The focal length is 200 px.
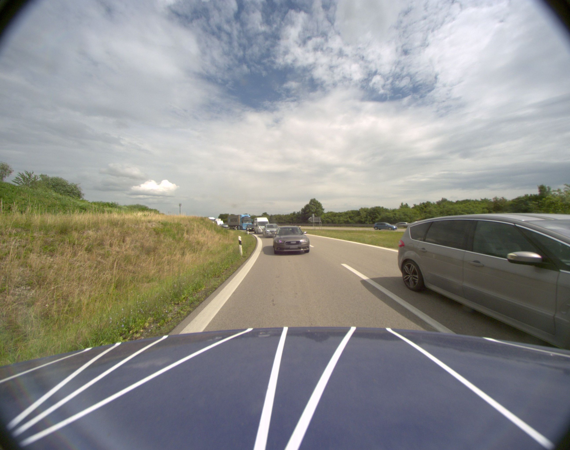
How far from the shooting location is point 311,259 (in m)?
9.28

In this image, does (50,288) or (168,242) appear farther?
(168,242)

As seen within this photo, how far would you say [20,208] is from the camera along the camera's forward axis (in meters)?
11.2

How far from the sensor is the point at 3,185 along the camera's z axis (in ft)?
59.8

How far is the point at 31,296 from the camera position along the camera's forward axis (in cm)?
464

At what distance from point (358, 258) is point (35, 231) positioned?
39.8 ft

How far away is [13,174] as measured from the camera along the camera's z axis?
46.1m

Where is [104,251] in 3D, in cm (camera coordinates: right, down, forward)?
(-685, 92, 756)

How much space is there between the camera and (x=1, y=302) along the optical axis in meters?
4.21

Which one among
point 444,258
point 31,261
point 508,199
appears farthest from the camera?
point 508,199

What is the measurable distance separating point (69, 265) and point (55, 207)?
13.3 m

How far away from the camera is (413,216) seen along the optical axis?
60.3 meters

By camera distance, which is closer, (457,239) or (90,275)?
(457,239)

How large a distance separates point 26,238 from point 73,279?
2.59m

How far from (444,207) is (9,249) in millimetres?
76186

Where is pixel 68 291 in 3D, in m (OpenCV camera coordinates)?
(-5.54, 1.63, 5.10)

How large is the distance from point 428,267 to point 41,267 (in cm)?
943

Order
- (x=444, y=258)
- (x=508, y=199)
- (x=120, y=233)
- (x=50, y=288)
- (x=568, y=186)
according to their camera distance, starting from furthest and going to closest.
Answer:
(x=508, y=199) → (x=568, y=186) → (x=120, y=233) → (x=50, y=288) → (x=444, y=258)

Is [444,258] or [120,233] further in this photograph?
[120,233]

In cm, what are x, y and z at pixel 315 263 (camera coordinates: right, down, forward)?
(124, 151, 834)

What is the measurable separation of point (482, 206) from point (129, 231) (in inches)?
2823

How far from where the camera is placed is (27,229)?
6951 mm

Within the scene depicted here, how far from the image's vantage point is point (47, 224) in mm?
8172
